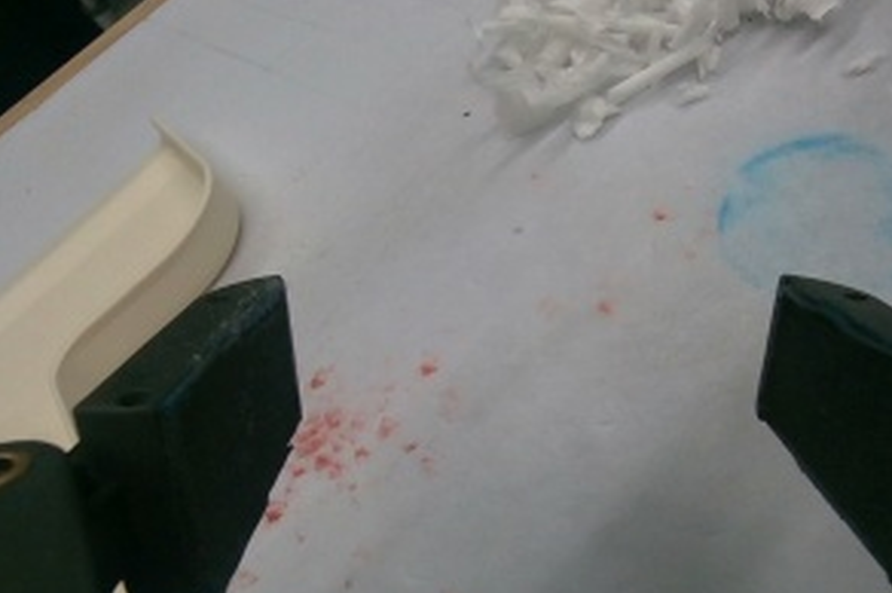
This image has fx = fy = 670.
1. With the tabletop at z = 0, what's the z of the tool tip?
~42 millimeters
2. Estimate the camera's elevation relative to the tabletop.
~126 millimeters
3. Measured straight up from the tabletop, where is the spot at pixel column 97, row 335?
~17 millimeters
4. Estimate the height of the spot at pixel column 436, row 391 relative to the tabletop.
~0 millimeters
